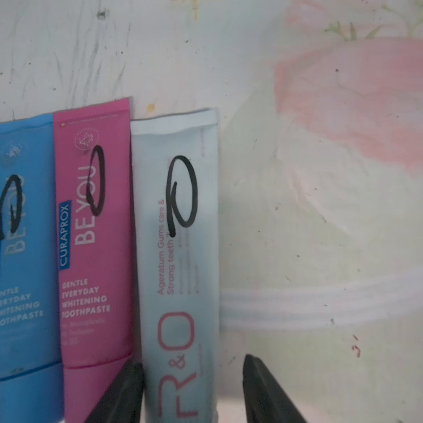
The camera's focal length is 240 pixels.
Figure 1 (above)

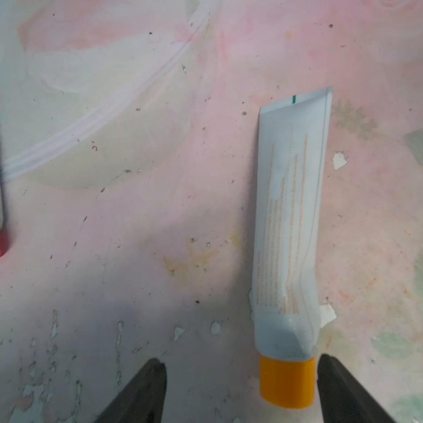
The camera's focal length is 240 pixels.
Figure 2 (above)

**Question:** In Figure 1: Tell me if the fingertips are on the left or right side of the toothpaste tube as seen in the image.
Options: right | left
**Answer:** right

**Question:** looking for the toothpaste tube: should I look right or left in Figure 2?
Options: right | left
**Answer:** right

